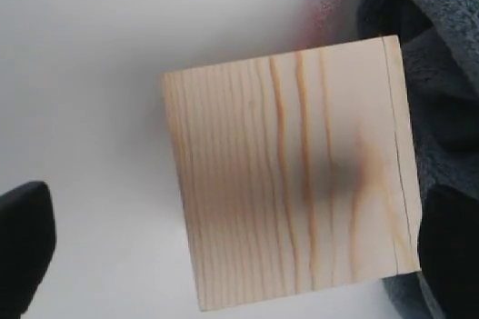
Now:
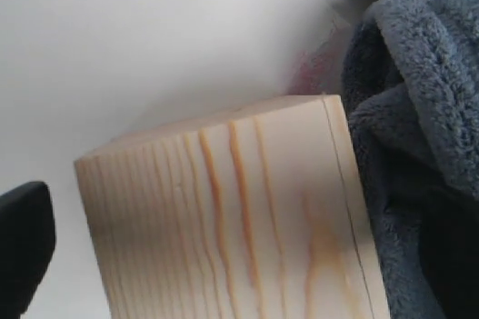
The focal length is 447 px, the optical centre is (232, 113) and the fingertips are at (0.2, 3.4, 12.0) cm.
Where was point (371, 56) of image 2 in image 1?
[383, 7]
